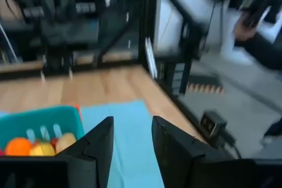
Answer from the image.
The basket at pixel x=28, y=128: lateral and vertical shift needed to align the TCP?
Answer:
left: 197 mm and down: 127 mm
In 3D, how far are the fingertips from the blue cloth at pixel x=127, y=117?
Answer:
346 mm
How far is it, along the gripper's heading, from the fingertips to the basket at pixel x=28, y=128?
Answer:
209 mm
